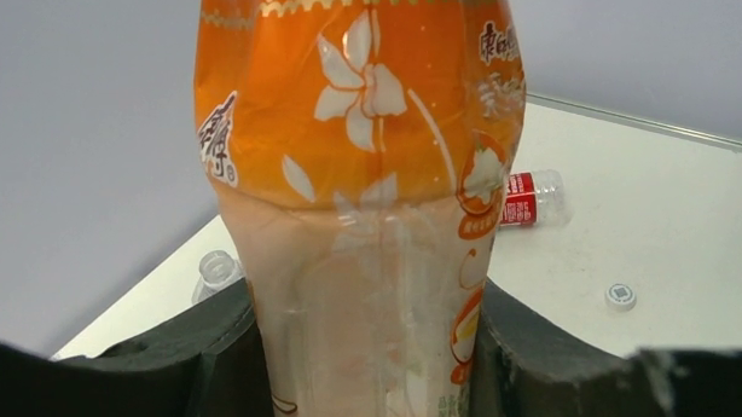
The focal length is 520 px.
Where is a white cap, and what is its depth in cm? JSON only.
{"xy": [621, 297], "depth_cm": 56.2}
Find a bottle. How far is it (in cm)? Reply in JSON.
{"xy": [361, 88], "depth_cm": 6.5}
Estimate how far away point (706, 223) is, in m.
0.616
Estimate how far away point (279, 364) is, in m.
0.084
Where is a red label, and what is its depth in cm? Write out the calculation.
Position in the image: (521, 198)
Edge pixels: (519, 174), (519, 225)
Span in pixels = 225 - 174 = 51 px
Real span ≈ 6.1 cm
Distance = focal length × real span / span in pixels = 520 × 6.1 / 51 = 62.2 cm
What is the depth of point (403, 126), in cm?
6.6
